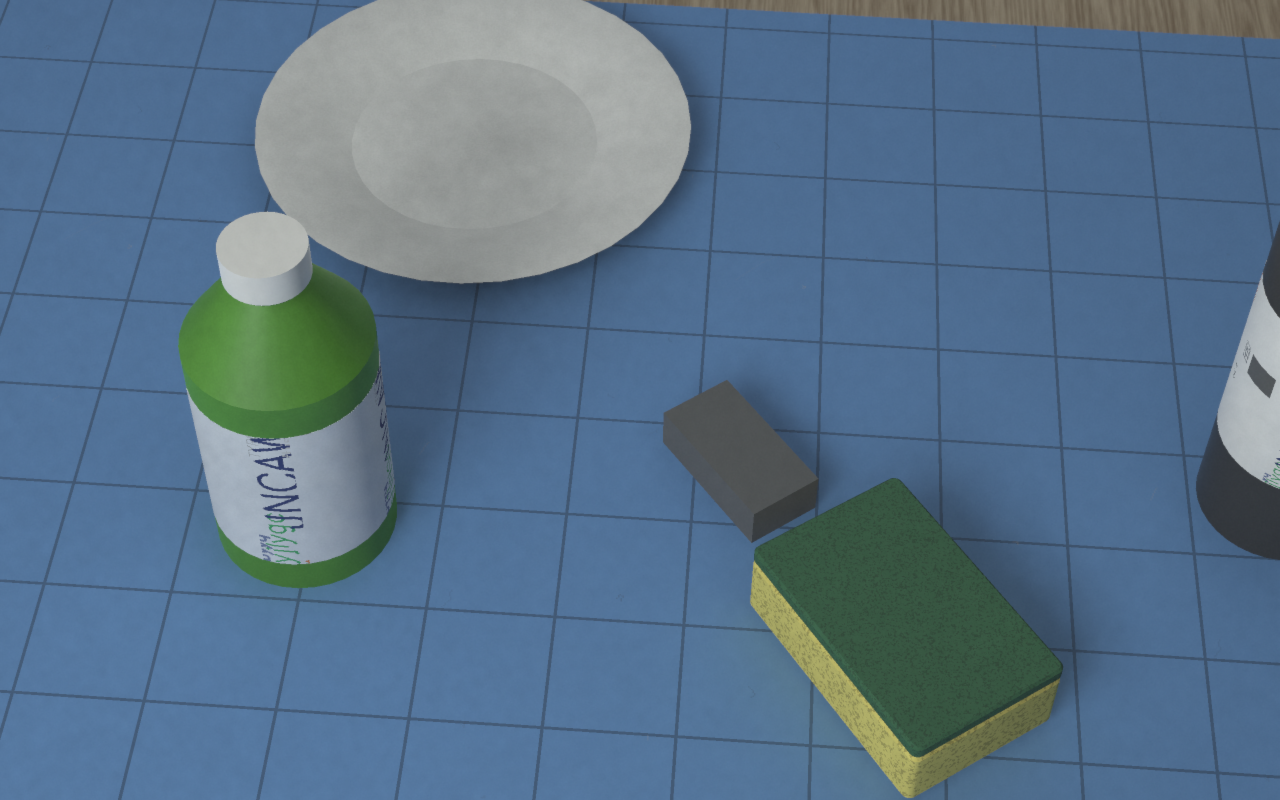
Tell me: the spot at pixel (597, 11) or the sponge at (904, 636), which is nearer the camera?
the sponge at (904, 636)
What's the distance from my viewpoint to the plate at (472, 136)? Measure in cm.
97.5cm
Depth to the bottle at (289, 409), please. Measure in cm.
75.0cm
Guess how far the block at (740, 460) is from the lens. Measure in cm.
84.5cm
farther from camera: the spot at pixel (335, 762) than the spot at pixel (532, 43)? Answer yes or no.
no
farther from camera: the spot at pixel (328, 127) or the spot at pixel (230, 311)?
the spot at pixel (328, 127)
